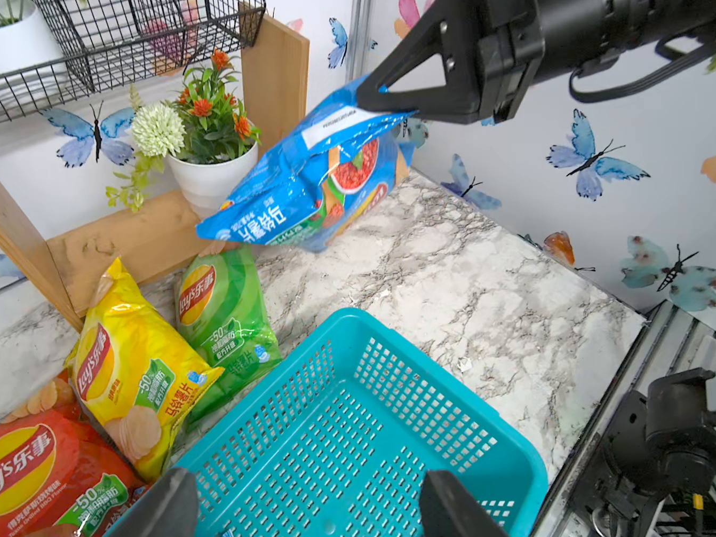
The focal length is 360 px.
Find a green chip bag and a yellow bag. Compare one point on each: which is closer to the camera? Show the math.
Green chip bag: pixel (222, 323), depth ~ 41.3 cm
Yellow bag: pixel (140, 377), depth ~ 37.2 cm
Comparison: 37.2 < 41.3
Closer to the camera: yellow bag
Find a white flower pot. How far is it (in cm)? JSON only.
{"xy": [208, 183], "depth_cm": 46.8}
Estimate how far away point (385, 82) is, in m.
0.231
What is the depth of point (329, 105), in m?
0.248
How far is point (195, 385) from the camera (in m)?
0.359
